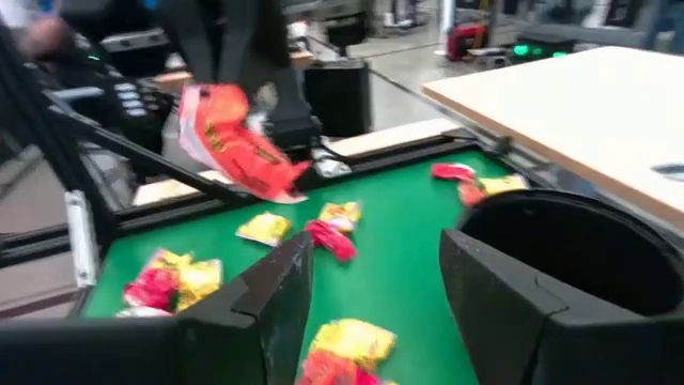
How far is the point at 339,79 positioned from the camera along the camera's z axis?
2.518 metres

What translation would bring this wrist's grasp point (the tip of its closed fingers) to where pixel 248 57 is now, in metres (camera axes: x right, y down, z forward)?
(-0.063, -0.095, 0.089)

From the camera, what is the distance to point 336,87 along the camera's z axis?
2.541 metres

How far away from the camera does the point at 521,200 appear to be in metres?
0.370

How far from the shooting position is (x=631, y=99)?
79.1 centimetres

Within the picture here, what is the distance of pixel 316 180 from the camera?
67.0cm

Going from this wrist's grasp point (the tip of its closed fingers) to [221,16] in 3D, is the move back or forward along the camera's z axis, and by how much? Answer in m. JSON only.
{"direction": "forward", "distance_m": 0.095}

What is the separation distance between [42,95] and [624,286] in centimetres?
73.6

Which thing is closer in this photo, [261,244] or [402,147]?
[261,244]

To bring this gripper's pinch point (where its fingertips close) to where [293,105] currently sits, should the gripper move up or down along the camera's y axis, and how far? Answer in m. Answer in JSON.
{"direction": "up", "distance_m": 0.165}

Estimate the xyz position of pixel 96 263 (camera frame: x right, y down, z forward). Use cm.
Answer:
(-38.3, 11.5, 53.9)

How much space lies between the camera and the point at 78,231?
0.533 m

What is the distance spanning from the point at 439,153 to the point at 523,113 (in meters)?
0.253

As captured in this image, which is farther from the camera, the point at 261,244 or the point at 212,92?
the point at 261,244

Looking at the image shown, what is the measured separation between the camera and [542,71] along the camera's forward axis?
1.043 m

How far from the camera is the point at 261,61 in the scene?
20.6 centimetres

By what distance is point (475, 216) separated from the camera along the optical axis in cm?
35.9

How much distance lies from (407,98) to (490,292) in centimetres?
359.5

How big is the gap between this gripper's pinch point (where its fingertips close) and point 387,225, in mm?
452

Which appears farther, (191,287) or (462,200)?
(462,200)

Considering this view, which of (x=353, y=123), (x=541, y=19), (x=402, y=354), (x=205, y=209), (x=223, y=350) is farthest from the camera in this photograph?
(x=541, y=19)

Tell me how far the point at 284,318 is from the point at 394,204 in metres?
0.530

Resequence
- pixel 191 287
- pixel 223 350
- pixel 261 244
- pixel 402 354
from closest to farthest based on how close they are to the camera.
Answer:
pixel 223 350
pixel 402 354
pixel 191 287
pixel 261 244

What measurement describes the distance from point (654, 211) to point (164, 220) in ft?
2.566

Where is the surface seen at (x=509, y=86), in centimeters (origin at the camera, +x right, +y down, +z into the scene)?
(46.8, -28.9, 95.8)

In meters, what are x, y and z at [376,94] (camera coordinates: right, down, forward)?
(0.383, -1.017, 3.693)

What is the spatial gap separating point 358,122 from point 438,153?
1986 millimetres
